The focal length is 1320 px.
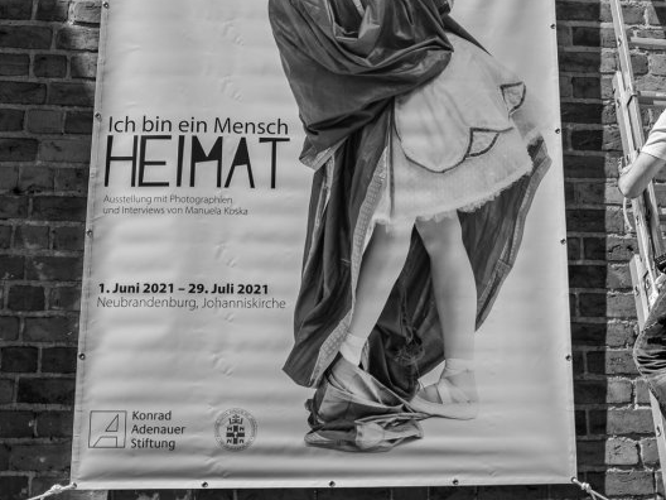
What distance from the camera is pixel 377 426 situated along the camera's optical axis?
493cm

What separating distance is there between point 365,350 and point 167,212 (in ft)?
2.97

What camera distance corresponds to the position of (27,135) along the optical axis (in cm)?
518

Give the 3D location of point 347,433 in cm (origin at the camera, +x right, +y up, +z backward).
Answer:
(6, -66, -492)

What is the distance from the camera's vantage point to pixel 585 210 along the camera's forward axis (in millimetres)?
5243

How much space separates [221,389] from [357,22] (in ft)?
5.09

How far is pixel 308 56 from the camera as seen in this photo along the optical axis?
524 centimetres

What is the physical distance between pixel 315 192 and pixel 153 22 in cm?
94

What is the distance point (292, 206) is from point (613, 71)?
58.1 inches

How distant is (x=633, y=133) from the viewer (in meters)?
4.97

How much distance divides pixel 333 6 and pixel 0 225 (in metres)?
1.53

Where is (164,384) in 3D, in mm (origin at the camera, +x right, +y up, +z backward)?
(-598, -477, -4910)

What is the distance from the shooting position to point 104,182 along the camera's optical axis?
508 cm

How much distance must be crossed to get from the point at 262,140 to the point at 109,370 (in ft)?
3.37

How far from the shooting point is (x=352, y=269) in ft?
16.6

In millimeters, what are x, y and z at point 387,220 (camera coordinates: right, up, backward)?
(214, 116, -5123)

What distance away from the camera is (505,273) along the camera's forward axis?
511cm

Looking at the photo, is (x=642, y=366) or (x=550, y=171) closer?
(x=642, y=366)

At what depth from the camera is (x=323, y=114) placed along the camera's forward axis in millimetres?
5200
